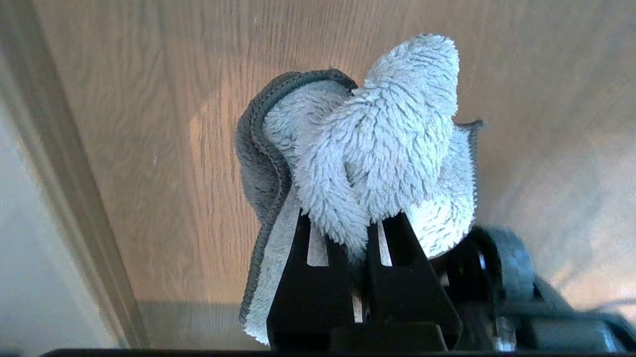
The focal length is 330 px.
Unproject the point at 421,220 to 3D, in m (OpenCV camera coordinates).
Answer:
(0.036, 0.015, 0.115)

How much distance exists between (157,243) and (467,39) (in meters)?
0.521

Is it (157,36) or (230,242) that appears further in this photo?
(230,242)

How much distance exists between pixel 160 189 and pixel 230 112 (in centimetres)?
16.1

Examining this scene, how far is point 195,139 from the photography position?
407 millimetres

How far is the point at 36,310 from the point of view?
39.3cm

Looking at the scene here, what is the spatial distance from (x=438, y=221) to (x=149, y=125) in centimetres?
37.3

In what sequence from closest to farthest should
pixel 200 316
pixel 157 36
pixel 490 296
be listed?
1. pixel 157 36
2. pixel 490 296
3. pixel 200 316

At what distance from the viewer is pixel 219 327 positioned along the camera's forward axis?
0.734 metres

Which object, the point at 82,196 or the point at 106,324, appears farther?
the point at 106,324

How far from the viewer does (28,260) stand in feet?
1.194

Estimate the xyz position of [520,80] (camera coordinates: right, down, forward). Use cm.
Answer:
(24.2, -11.7, 39.0)

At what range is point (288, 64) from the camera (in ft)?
1.178

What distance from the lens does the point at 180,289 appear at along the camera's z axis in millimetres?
619

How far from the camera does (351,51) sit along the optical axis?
0.355m

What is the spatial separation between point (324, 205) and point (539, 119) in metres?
0.444

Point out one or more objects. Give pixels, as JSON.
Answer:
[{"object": "cloth", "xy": [377, 144]}]

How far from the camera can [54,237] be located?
0.396m
